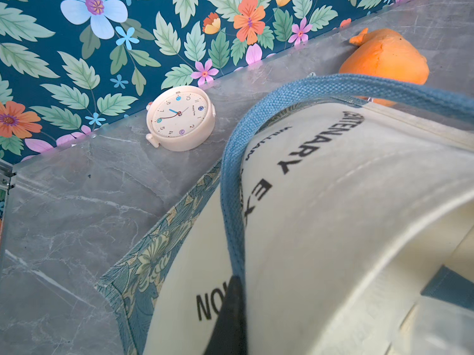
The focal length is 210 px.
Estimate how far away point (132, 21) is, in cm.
36.2
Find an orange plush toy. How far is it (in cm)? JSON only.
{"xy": [386, 58], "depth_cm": 32.0}
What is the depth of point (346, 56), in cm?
47.0
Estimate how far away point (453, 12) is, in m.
0.494
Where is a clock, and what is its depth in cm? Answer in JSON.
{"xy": [181, 114], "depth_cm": 40.5}
